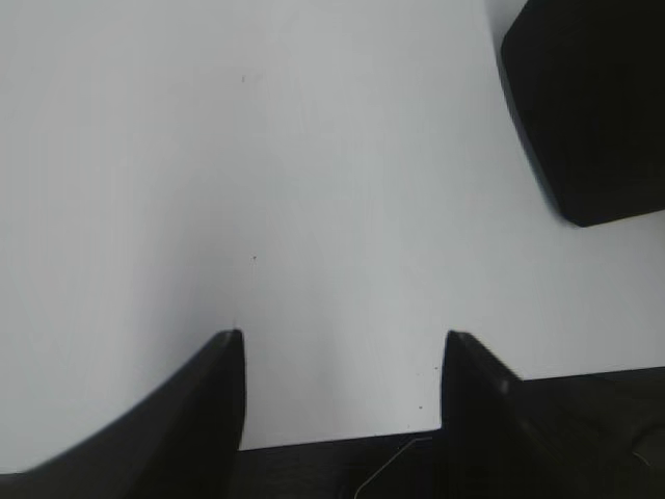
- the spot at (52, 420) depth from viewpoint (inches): 12.1
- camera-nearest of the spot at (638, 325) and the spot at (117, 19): spot at (638, 325)
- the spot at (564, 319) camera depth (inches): 13.1
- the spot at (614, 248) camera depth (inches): 13.8
